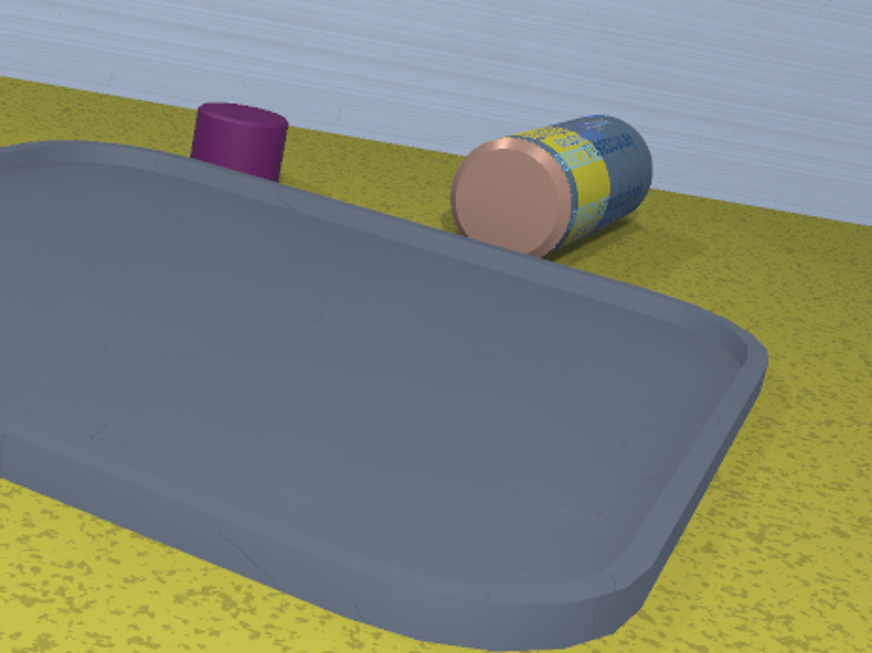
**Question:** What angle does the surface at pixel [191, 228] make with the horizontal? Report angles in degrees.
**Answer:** 0°

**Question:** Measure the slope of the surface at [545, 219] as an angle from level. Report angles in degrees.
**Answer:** 89°

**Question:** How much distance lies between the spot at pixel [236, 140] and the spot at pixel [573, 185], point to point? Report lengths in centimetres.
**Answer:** 15.0 centimeters

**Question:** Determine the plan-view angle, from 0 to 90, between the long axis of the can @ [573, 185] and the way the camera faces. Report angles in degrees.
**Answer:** 20°

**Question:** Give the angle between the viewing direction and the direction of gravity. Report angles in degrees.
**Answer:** 72°

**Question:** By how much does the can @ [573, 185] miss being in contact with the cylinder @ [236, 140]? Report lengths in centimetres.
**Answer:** 8.6 centimeters

